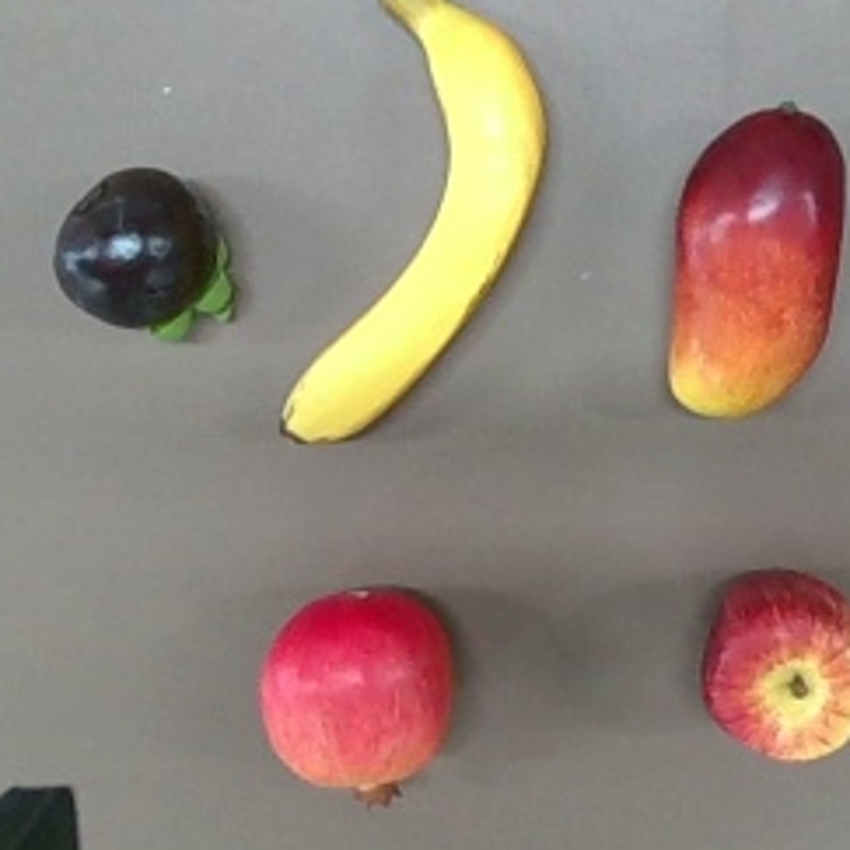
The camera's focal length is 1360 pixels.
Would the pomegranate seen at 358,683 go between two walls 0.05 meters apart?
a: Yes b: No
b
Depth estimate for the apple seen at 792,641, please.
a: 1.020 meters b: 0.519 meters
b
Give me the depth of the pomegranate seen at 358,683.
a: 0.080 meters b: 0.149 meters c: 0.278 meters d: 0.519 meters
d
